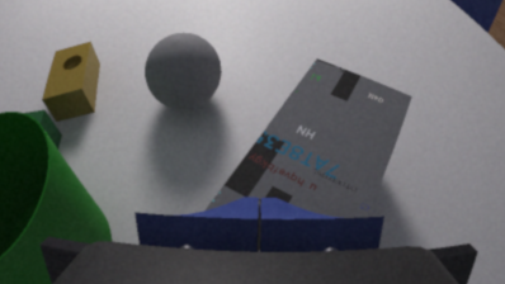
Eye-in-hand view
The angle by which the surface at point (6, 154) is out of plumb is 3°.
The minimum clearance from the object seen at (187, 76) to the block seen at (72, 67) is 6.2 cm.
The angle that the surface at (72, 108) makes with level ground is 90°.
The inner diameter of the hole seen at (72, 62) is 2.2 cm.
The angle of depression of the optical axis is 54°.
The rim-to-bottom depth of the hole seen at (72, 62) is 0.8 cm.
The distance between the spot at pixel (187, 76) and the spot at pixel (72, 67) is 14.6 cm.
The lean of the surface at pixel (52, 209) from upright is 2°.
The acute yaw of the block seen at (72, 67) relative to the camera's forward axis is 12°.
